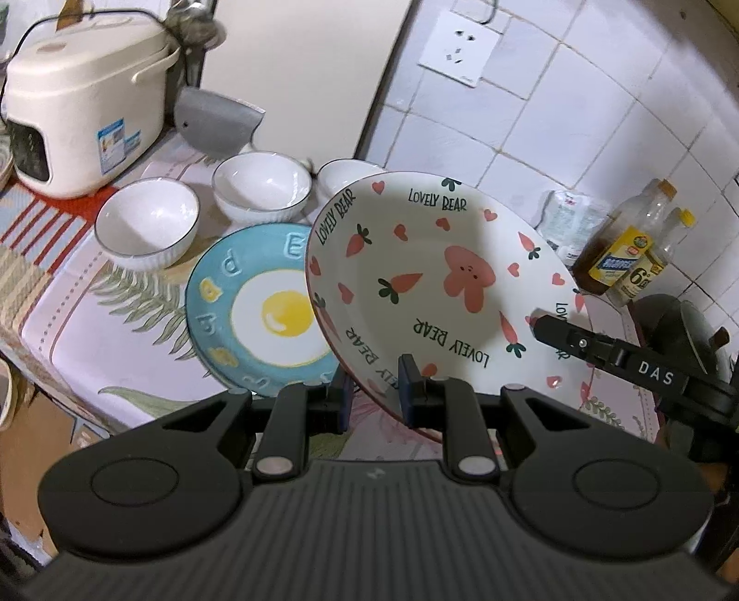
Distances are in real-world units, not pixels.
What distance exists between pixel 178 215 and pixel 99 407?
222 mm

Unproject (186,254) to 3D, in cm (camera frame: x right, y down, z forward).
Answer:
(-21.0, -3.4, 34.8)

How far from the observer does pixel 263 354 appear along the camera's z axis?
0.29m

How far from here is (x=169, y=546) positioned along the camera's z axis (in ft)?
0.11

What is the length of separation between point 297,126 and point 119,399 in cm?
40.8

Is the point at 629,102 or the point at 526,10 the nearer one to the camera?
the point at 526,10

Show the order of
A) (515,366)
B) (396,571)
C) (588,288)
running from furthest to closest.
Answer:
(588,288)
(515,366)
(396,571)

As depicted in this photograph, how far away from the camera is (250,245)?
34.6cm

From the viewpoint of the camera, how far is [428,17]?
0.35 metres

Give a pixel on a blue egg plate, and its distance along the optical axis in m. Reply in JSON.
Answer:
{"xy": [249, 318], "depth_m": 0.310}

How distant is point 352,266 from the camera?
19.0cm

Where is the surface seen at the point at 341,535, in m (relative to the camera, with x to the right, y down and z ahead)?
(-0.005, 0.039, 0.044)

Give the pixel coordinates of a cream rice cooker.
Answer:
[82,102]

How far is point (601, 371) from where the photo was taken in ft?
1.43

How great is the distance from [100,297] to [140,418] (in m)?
0.14

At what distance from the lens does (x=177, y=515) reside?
0.04 metres

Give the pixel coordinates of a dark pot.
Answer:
(683, 333)

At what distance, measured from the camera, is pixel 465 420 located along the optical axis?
7.8cm

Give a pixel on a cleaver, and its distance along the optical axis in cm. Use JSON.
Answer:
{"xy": [218, 120], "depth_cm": 43.6}

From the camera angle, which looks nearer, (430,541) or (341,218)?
(430,541)

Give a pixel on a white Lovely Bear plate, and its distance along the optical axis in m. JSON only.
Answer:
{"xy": [430, 277], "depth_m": 0.214}

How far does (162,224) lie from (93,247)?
0.10m
